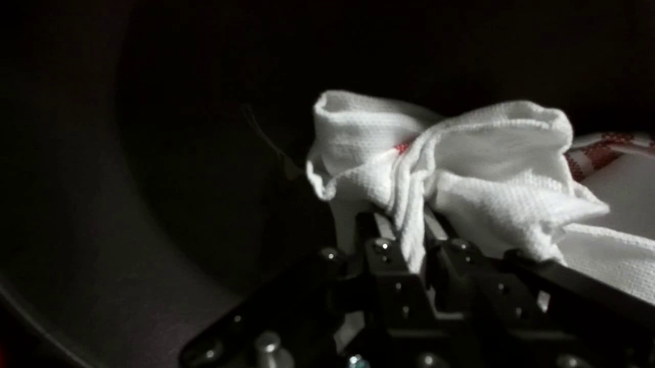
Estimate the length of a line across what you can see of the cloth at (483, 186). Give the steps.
True size: about 11.4 cm
Edges: (307, 177), (592, 193)
Size in the image = sqrt((592 - 307)^2 + (193 - 177)^2) = 285 px
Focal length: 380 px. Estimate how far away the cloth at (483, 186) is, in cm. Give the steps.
Depth = focal length * true size / size in the image = 380 * 11.4 / 285 = 15.2 cm
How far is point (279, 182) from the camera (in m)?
0.190
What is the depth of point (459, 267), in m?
0.116
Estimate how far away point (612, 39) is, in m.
0.145
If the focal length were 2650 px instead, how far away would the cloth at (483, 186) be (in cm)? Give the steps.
Depth = focal length * true size / size in the image = 2650 * 11.4 / 285 = 106.0 cm
